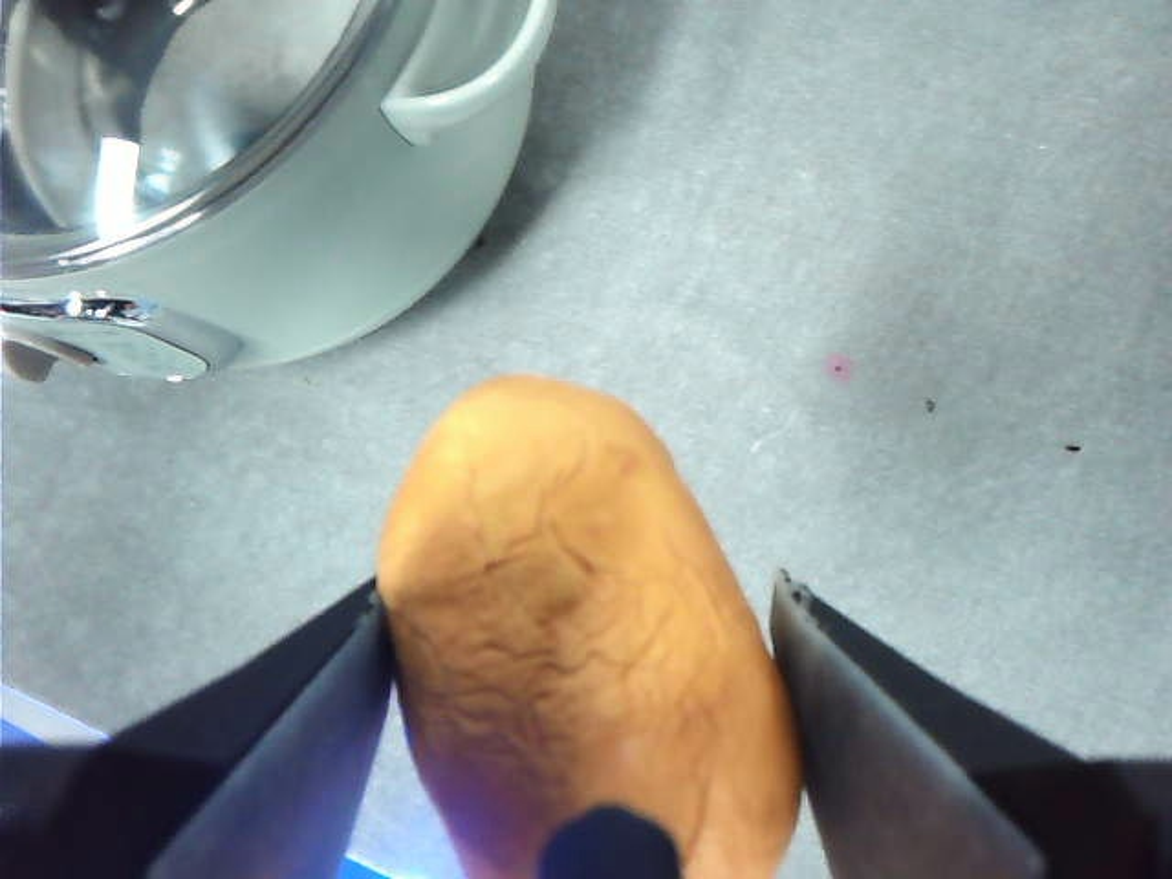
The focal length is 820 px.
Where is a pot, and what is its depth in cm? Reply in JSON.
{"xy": [242, 178], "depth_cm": 22.7}
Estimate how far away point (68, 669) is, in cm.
36.3
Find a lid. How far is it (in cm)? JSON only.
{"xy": [143, 105], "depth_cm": 33.3}
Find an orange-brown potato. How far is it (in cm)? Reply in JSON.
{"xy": [583, 660], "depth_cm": 9.6}
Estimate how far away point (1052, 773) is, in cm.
7.0
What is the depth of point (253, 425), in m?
0.364
